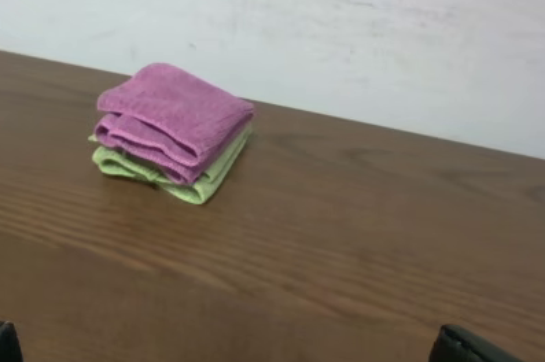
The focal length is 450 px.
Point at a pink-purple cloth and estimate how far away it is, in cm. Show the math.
Location: (173, 119)
Edge pixels: (111, 89), (223, 148)
Size in the image = sqrt((223 - 111)^2 + (148 - 89)^2) = 127 px
Actual size ≈ 11.6 cm
Distance from the camera = focal length * actual size / size in the image = 450 * 11.6 / 127 = 41.1 cm
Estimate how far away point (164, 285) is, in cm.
32.0
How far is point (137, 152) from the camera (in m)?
0.377
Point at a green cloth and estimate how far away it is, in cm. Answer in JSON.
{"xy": [118, 165], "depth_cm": 41.3}
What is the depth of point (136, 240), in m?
0.356
